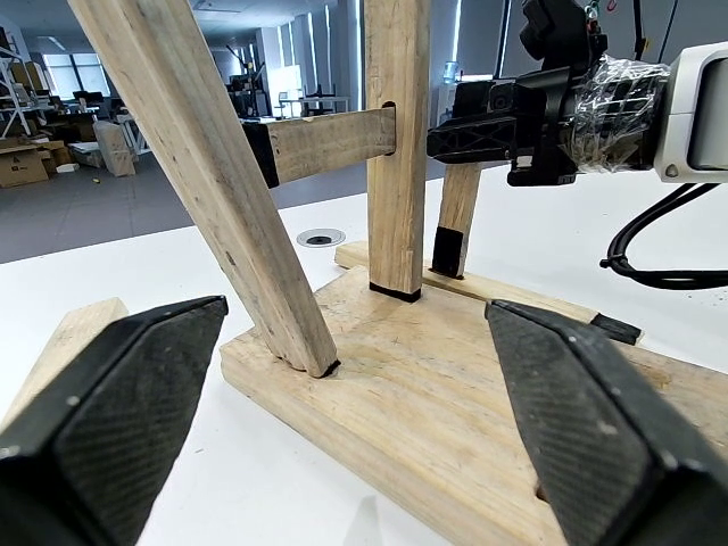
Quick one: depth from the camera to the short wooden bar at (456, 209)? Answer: 26.4 cm
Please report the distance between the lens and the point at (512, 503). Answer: 12.5 cm
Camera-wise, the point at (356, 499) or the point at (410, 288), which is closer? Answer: The point at (356, 499)
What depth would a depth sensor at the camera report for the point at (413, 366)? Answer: 18.5 cm
